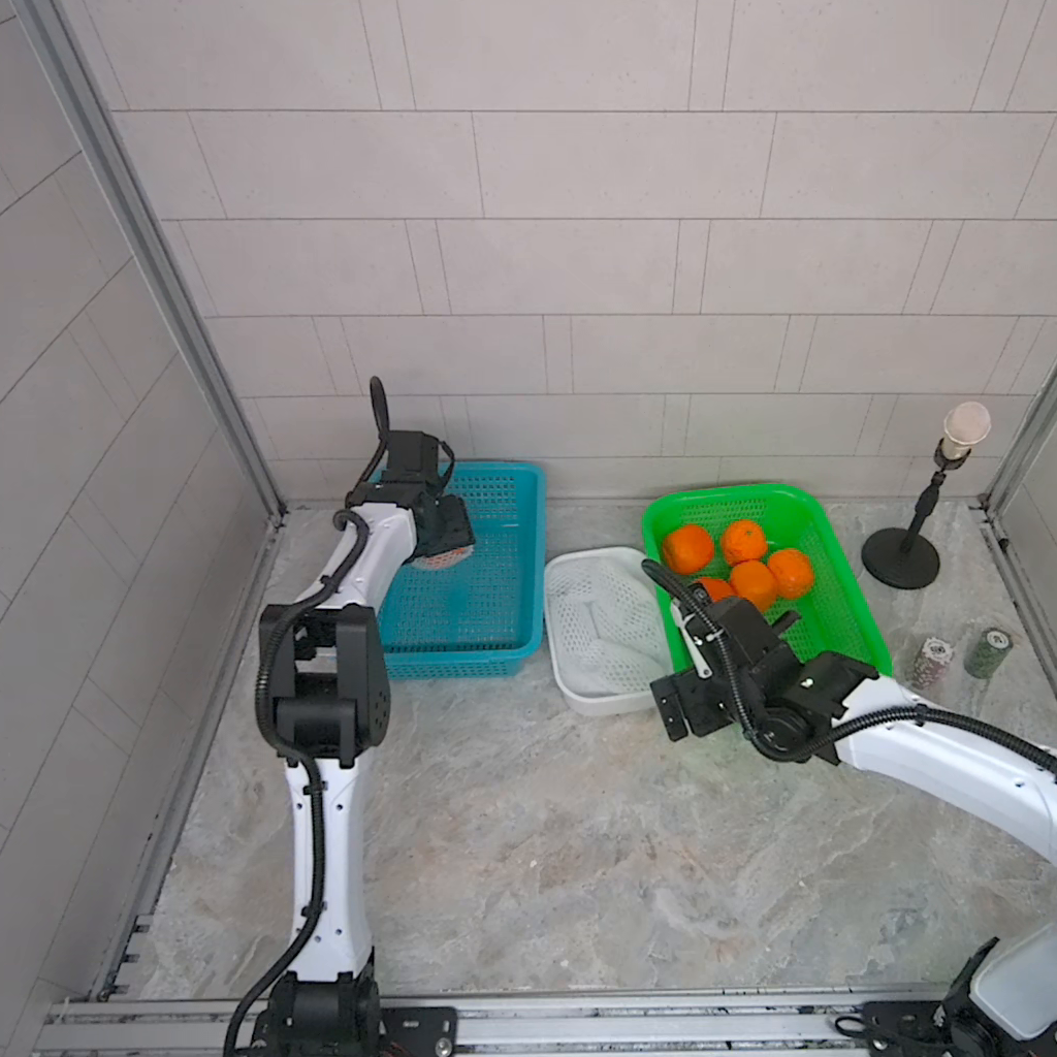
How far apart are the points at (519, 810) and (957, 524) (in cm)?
80.3
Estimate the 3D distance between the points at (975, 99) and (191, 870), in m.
1.202
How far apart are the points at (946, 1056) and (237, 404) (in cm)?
117.1
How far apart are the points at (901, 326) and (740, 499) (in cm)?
31.6
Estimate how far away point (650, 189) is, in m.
0.895
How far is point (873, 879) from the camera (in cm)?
85.4
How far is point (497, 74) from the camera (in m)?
0.803
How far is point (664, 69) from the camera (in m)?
0.798
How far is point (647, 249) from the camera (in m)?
0.943
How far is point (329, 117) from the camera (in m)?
0.828
